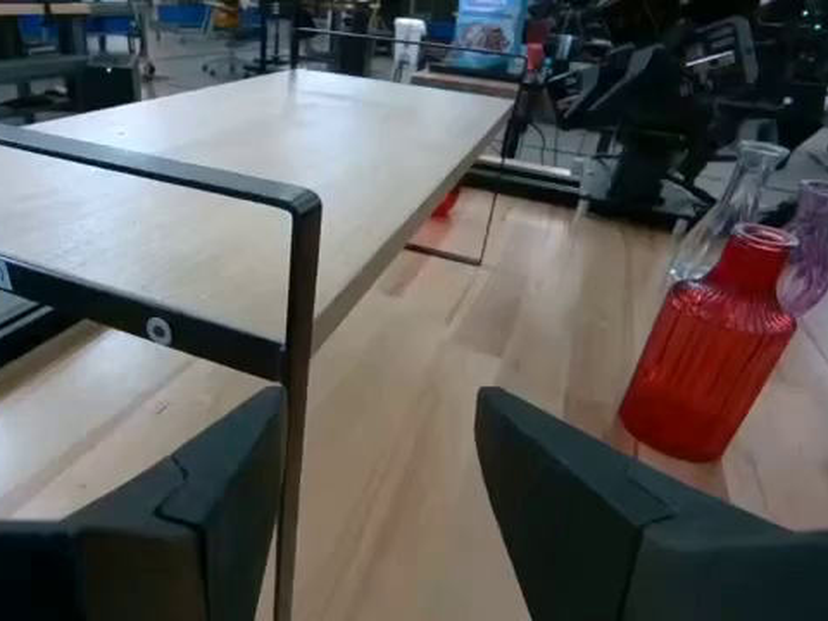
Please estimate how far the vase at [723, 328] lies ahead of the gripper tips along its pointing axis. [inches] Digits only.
6.4
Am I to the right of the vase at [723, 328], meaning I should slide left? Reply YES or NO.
NO.
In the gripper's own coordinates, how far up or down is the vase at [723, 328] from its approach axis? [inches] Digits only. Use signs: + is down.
1.8
